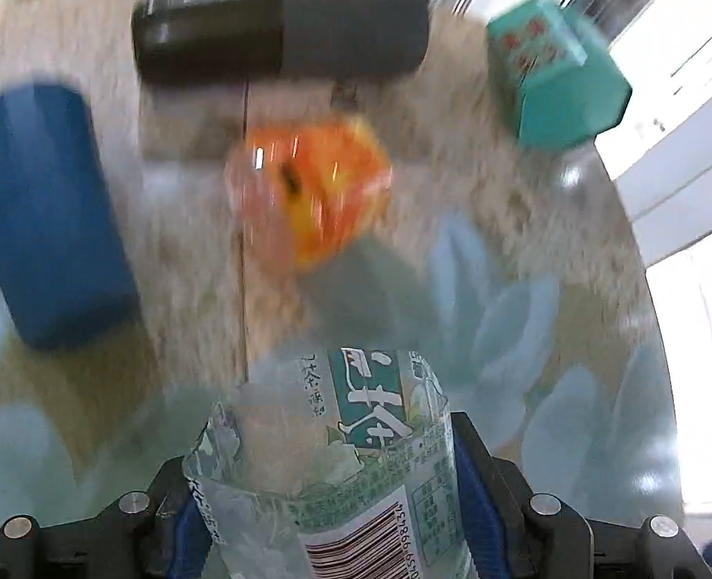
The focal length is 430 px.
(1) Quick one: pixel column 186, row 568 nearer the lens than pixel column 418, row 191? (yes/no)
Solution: yes
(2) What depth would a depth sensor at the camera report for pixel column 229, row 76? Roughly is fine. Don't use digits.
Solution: twenty-four centimetres
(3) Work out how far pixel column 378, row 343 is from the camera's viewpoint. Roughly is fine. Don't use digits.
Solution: twenty-three centimetres
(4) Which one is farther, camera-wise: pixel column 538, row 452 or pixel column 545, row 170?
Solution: pixel column 545, row 170
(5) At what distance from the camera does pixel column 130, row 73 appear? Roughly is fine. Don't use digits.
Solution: twenty-five centimetres
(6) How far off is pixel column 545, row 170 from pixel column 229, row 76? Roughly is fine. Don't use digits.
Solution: twenty-six centimetres
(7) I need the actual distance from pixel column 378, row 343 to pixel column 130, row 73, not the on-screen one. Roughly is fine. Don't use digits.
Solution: twenty-six centimetres
